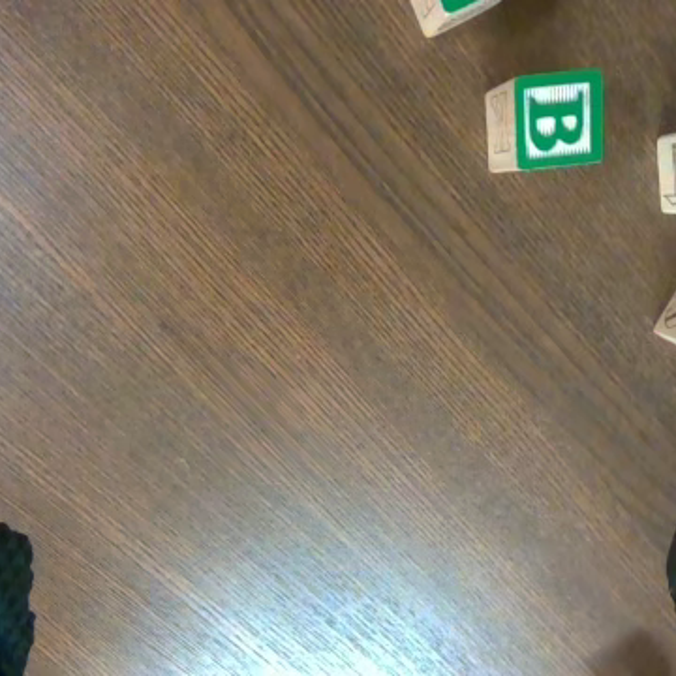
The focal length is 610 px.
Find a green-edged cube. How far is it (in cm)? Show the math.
Position in the image: (545, 106)
Edge pixels: (489, 127), (601, 115)
Span in the image = √((601 - 489)² + (127 - 115)²) = 113 px
Real span ≈ 3.7 cm
Distance from the camera = focal length · real span / span in the image = 610 · 3.7 / 113 = 20.0 cm
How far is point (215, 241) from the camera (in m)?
0.23
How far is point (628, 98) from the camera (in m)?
0.23
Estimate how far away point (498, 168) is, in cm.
22.7
